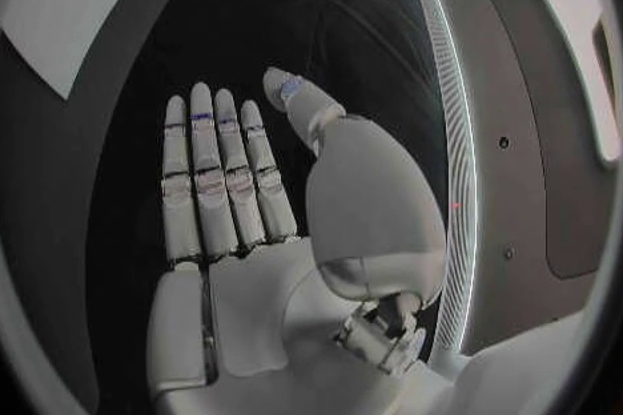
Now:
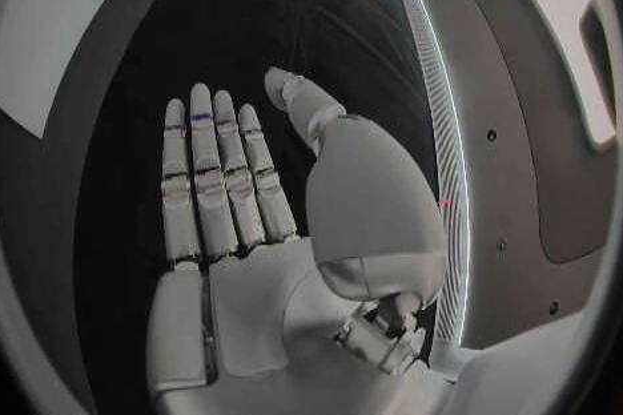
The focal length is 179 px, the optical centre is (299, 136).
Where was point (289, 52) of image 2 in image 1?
[308, 44]
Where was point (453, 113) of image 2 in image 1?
[466, 117]
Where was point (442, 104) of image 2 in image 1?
[456, 106]
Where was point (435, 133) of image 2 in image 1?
[448, 135]
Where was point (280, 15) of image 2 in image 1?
[299, 7]
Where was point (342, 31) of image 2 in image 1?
[360, 27]
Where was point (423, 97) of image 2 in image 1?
[438, 99]
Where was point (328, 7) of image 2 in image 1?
[346, 2]
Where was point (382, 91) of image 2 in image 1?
[397, 89]
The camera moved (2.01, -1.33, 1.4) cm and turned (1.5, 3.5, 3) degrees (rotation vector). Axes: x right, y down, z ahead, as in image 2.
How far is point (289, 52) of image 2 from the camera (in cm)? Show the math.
In image 1: (308, 44)
Lens distortion: too large to triangulate
Depth by eye ≈ 76.7 cm
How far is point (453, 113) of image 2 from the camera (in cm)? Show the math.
In image 1: (466, 117)
Lens distortion: too large to triangulate
Depth by eye ≈ 125.7 cm
